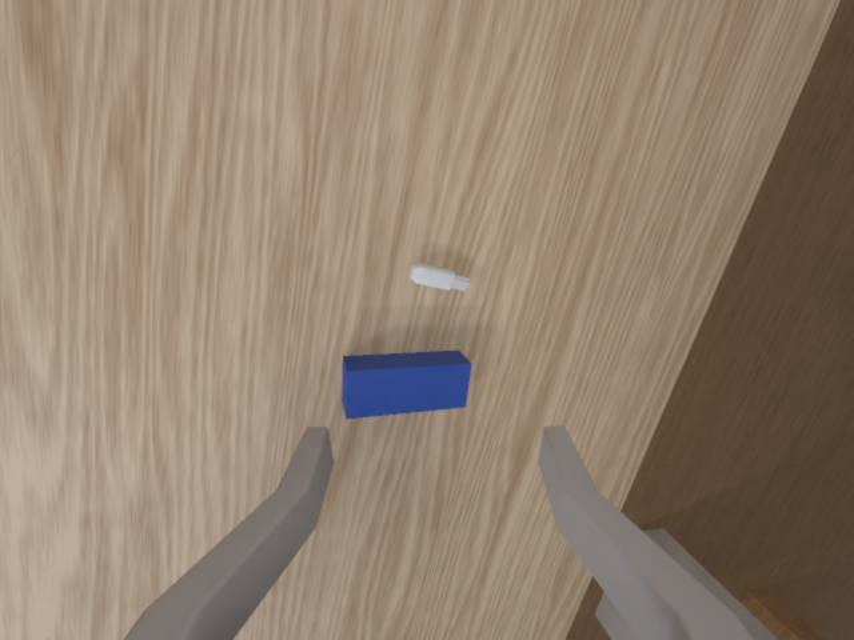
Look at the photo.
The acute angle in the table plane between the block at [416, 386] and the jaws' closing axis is 6°.
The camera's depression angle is 63°.
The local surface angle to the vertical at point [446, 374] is 90°.
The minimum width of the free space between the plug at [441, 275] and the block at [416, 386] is 6.0 cm.
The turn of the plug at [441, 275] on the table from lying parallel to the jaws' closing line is 17°.
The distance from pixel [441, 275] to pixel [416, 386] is 9.5 cm.
